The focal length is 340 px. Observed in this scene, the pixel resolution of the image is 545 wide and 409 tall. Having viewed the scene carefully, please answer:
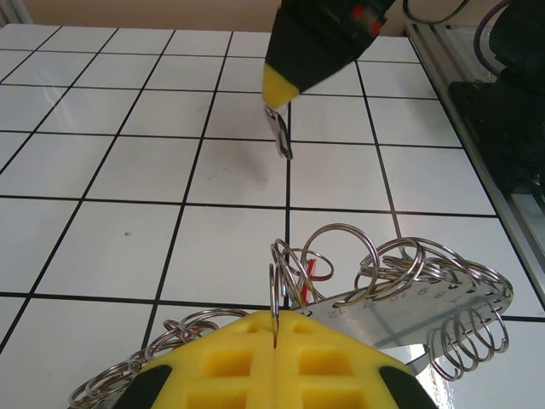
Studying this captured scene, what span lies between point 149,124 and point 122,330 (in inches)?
9.83

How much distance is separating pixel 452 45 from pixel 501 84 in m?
0.240

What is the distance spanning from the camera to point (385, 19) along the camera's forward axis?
8.06 inches

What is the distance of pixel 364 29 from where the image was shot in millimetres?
204

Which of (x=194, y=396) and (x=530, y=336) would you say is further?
(x=530, y=336)

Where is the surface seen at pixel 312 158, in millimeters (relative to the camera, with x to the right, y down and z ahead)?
(45, -52, 367)

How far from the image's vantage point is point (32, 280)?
26.9 centimetres

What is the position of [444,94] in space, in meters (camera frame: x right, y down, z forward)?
(0.235, -0.152, 0.453)

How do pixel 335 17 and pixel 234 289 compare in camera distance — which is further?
pixel 234 289

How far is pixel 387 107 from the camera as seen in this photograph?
0.433 m

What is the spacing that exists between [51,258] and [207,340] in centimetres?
27.1

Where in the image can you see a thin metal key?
(280, 133)

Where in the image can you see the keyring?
(409,311)

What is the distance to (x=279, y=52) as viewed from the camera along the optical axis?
0.235m

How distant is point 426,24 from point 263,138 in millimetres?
439

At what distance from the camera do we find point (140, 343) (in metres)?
0.239

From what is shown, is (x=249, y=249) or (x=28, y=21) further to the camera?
(x=28, y=21)

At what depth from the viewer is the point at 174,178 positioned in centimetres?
34.6

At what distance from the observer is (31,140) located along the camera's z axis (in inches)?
15.09
